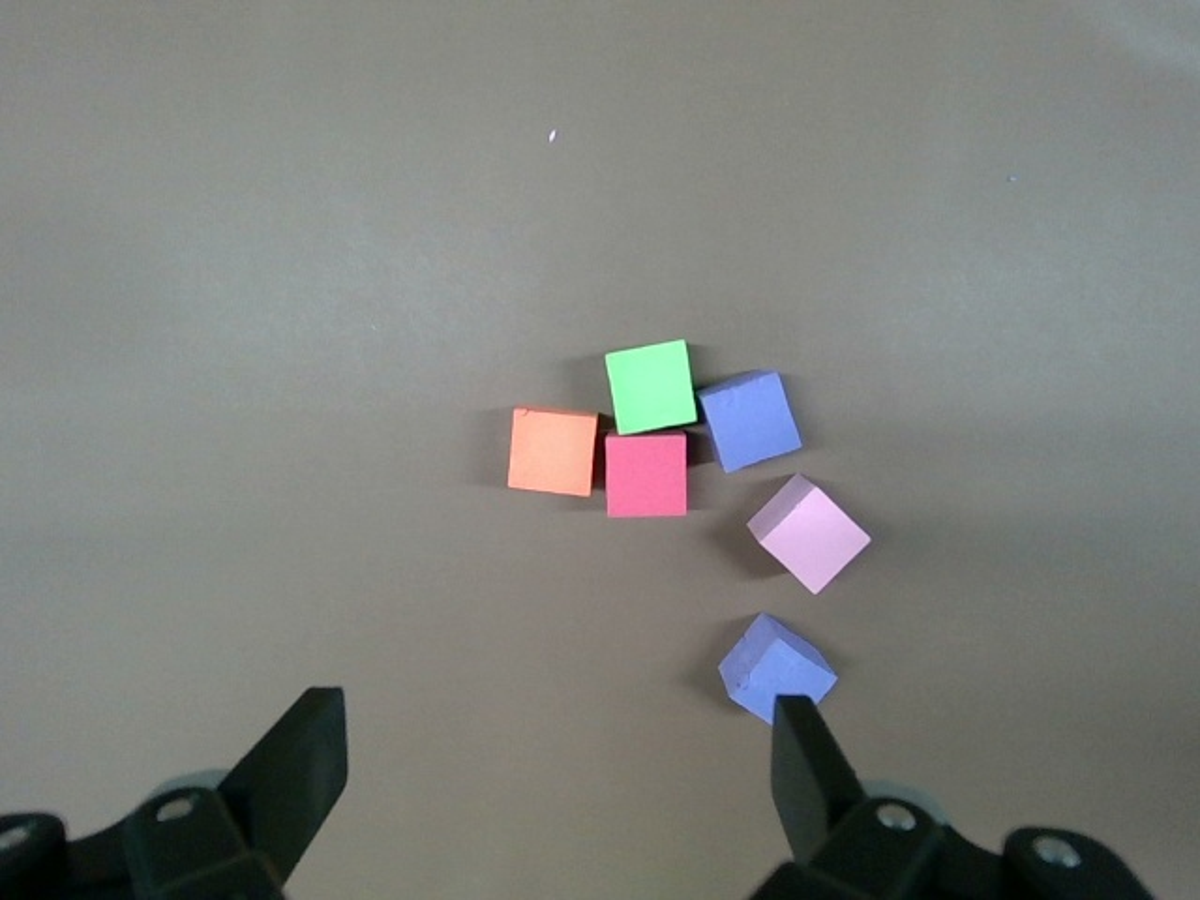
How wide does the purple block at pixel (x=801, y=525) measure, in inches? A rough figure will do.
Around 3in
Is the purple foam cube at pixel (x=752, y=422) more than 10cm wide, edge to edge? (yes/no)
No
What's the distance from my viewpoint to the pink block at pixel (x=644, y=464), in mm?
Around 542mm
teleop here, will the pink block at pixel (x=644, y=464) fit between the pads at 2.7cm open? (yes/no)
No
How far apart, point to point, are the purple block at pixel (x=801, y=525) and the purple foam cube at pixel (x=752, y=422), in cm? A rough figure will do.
Around 9cm
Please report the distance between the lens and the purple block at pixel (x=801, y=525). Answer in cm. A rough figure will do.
Around 54cm
